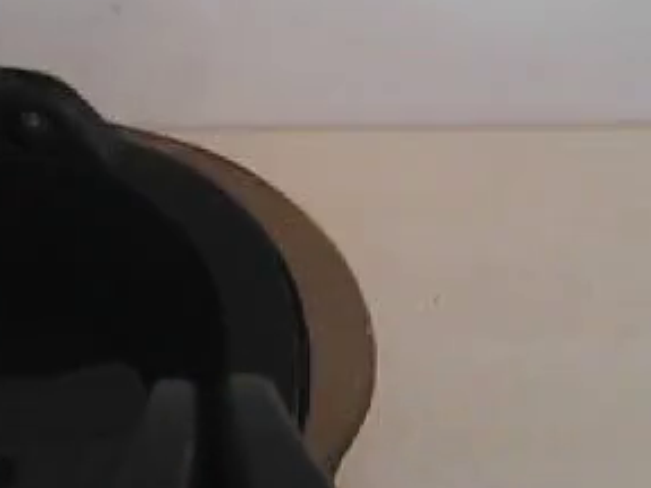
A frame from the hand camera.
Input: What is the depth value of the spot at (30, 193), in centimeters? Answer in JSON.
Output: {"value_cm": 39.8}
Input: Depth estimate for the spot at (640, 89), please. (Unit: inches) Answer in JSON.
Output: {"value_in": 21.5}
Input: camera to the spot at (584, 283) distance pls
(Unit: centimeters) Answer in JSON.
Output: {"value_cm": 49.9}
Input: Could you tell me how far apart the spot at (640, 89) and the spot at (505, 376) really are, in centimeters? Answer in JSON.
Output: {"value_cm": 16.4}
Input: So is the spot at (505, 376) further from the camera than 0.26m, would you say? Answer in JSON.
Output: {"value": true}
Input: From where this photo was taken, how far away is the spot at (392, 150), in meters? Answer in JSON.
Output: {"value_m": 0.546}
